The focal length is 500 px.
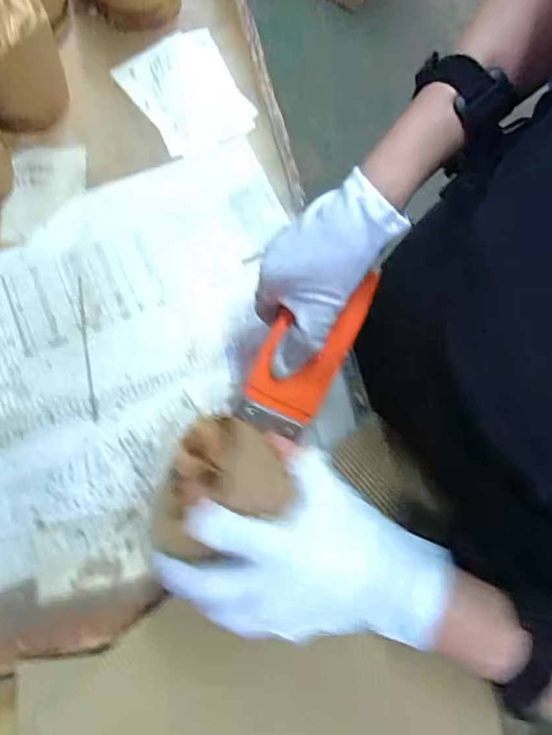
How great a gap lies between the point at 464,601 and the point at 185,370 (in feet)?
0.934

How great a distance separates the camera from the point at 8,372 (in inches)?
17.58

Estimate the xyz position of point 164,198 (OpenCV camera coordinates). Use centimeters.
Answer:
(-12.0, -18.1, 52.0)

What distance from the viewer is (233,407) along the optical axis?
0.465m

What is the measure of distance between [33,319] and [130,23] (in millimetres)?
375

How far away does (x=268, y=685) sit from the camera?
43.0 centimetres

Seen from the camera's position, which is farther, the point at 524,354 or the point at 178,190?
the point at 178,190

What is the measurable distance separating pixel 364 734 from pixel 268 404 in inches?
10.66

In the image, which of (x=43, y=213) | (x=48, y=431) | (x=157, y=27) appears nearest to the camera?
(x=48, y=431)

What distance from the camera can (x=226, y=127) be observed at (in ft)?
1.767

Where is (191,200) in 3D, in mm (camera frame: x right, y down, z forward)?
(-92, -181, 524)

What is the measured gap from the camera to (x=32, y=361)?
452 millimetres

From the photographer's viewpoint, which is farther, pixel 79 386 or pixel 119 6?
pixel 119 6

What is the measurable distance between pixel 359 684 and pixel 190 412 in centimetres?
26.6

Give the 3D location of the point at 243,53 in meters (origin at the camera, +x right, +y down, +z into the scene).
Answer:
(-0.039, -0.372, 0.571)

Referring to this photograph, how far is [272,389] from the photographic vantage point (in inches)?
15.43

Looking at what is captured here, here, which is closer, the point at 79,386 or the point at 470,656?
the point at 470,656

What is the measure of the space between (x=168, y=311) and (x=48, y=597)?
267 mm

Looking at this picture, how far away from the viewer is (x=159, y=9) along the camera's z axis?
54.8cm

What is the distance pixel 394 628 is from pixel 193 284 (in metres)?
0.334

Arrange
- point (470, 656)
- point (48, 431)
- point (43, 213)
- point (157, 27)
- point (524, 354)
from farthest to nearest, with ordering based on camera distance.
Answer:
point (157, 27)
point (43, 213)
point (48, 431)
point (524, 354)
point (470, 656)

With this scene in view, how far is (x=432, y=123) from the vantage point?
314mm

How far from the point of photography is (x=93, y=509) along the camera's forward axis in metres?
0.438
